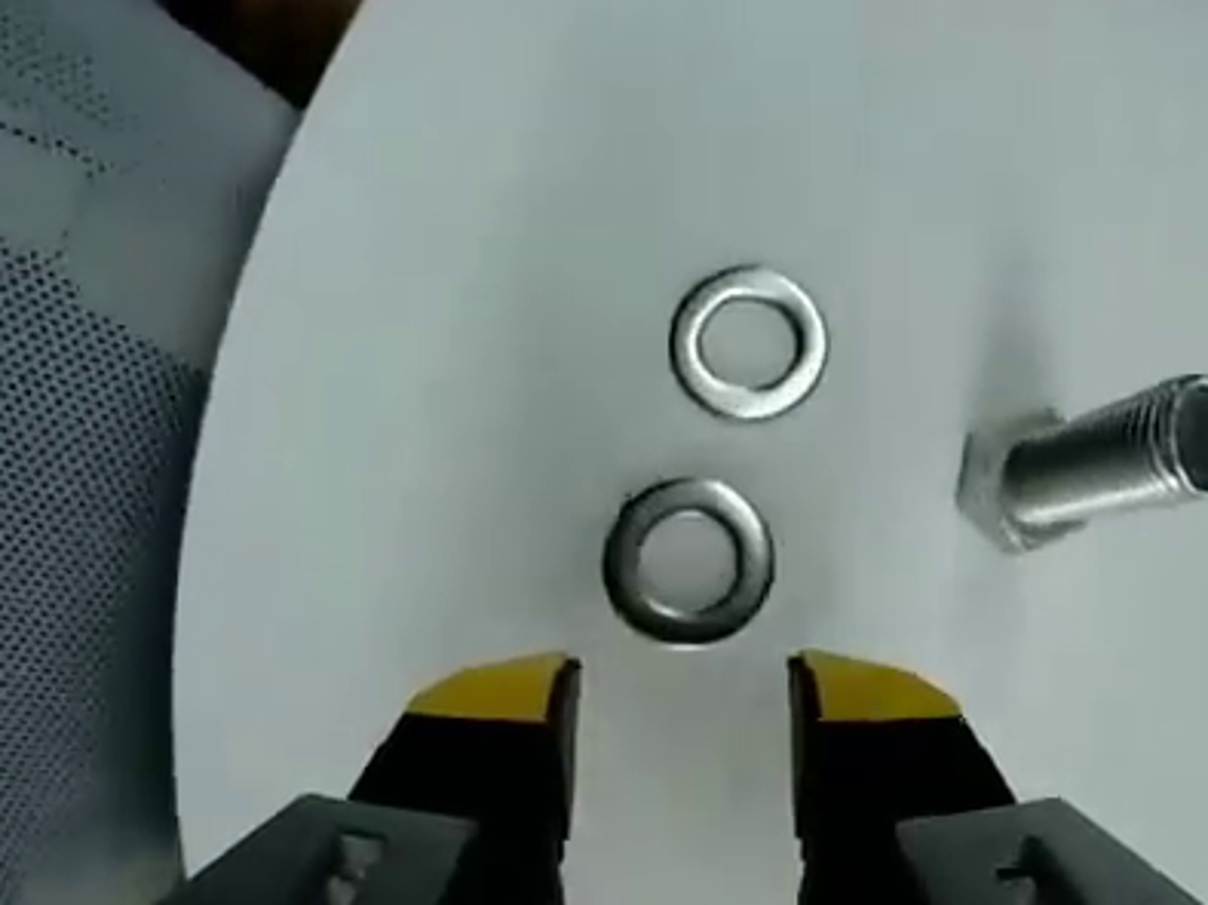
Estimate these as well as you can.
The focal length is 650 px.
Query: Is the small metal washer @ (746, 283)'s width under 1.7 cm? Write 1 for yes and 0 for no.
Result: 0
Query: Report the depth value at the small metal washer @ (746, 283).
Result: 0.15 m
